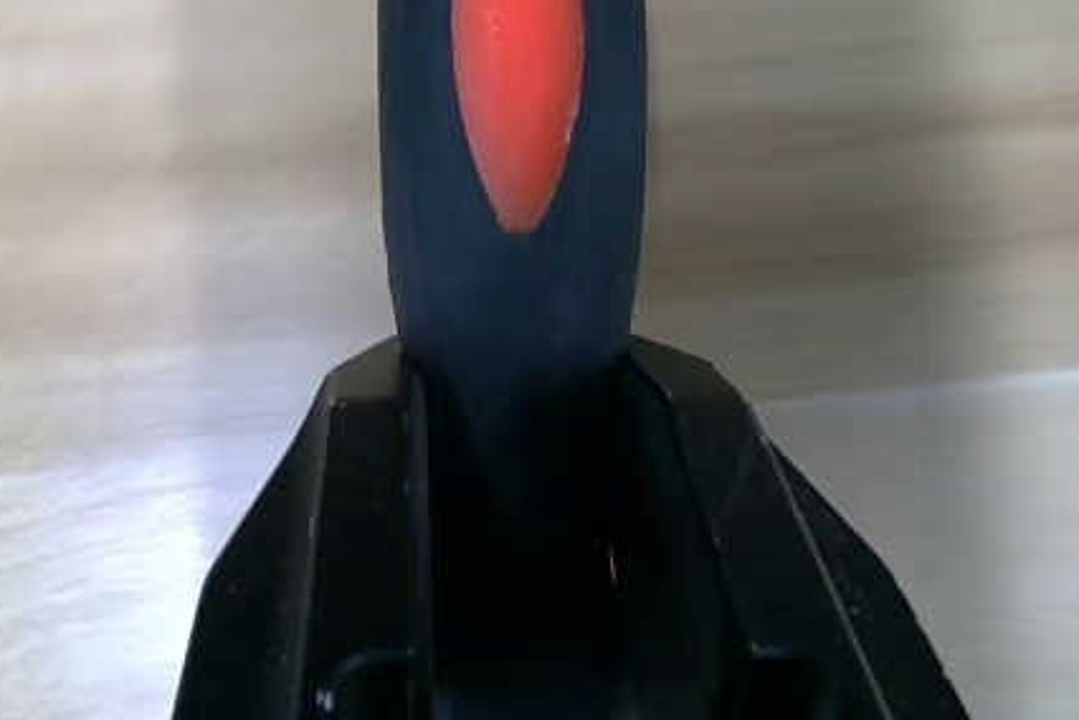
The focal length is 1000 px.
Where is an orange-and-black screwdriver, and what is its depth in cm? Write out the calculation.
Pixel: (517, 87)
Edges: (389, 247), (640, 241)
Size in pixels = √((640 - 389)² + (247 - 241)²) = 251 px
Actual size ≈ 2.2 cm
Depth = focal length · actual size / size in pixels = 1000 · 2.2 / 251 = 8.8 cm
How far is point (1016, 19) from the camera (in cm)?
12.1
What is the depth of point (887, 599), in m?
0.066
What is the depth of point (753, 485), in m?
0.070
